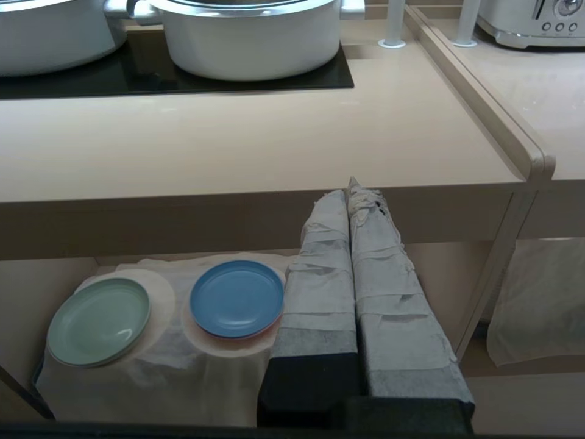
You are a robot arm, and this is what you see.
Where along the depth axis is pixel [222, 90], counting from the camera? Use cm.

63.6 cm

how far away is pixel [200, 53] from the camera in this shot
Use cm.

62.4 cm

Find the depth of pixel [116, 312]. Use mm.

807 mm

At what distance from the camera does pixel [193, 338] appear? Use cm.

75.9 cm

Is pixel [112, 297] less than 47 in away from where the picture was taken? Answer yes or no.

yes

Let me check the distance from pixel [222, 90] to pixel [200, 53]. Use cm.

6.5 cm

